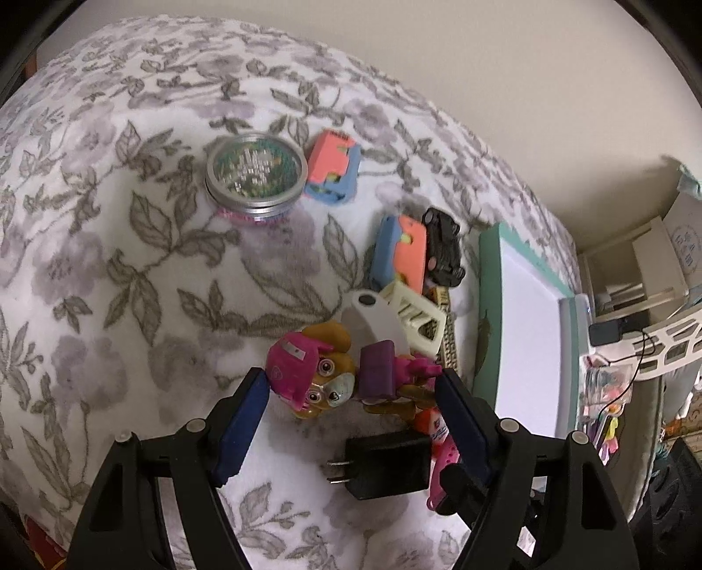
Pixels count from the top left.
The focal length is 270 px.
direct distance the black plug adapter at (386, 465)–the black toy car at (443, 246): 6.8 inches
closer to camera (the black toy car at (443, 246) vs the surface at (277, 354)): The surface at (277, 354)
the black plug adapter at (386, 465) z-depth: 5.5 inches
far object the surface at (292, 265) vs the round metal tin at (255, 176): The surface at (292, 265)
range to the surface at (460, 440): 3.1 inches
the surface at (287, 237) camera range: 7.2 inches
